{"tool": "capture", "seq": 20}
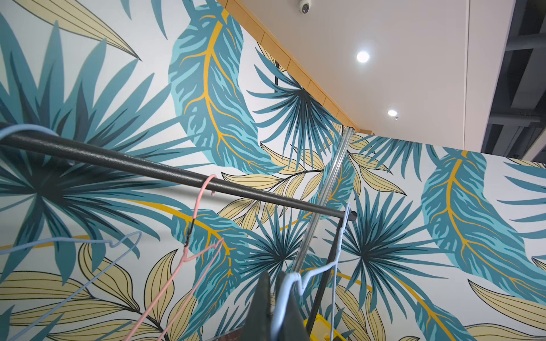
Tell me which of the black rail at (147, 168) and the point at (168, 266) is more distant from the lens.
point at (168, 266)
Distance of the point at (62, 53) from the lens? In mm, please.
315
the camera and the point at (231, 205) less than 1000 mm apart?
Yes
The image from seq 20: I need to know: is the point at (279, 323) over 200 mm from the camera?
No
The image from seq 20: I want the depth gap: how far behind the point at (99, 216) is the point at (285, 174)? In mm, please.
361
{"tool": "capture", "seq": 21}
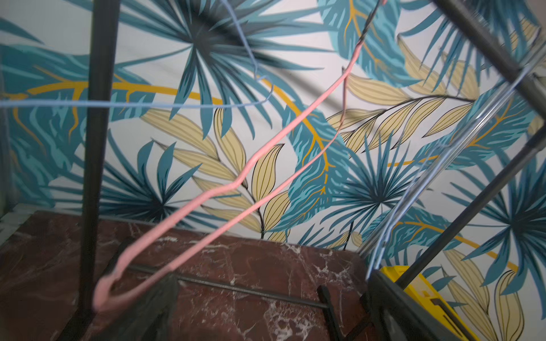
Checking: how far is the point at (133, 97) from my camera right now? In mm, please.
407
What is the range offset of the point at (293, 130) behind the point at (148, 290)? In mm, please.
468
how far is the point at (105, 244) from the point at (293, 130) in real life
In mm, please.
537
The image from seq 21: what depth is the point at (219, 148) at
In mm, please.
513
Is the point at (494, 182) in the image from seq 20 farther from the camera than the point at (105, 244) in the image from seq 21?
Yes
